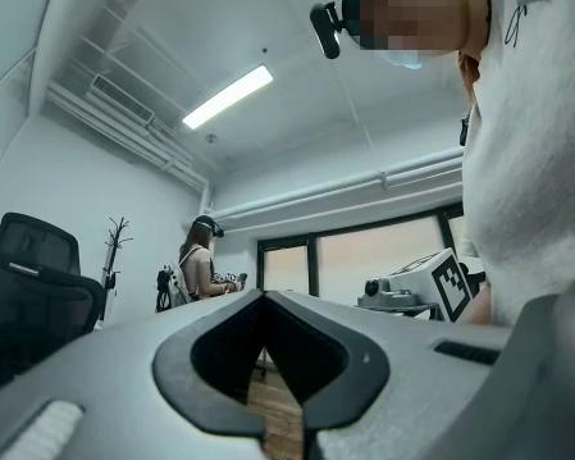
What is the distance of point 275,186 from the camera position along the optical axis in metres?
2.904

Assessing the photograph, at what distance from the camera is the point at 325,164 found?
263.1 cm

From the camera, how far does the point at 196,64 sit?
1.639m

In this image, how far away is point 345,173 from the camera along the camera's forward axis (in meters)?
2.470

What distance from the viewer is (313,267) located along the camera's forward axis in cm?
279.4

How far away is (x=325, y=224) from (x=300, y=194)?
0.761m

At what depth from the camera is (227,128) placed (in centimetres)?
264.3

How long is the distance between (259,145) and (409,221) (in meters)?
2.549

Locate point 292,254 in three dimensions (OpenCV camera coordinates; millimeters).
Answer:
(80, 377, 3025)

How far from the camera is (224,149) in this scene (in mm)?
3071

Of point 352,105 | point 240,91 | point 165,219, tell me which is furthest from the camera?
point 165,219

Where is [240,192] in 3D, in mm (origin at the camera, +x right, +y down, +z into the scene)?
(-809, -627, 3191)

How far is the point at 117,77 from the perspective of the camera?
4.833 ft

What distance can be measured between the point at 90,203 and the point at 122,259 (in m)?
0.836

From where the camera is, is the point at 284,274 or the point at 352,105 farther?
the point at 284,274

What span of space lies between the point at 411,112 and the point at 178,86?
3269 millimetres

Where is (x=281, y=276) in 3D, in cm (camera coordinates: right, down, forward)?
(-9.3, 71.5, 301.5)

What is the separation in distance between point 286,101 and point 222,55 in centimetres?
104.1

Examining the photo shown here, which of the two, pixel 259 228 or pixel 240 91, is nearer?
pixel 240 91

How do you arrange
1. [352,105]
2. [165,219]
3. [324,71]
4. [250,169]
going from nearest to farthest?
[324,71] < [352,105] < [165,219] < [250,169]

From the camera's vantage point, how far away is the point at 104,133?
1672 millimetres

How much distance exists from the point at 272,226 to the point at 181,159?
1.821 m

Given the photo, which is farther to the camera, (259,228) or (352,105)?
(259,228)
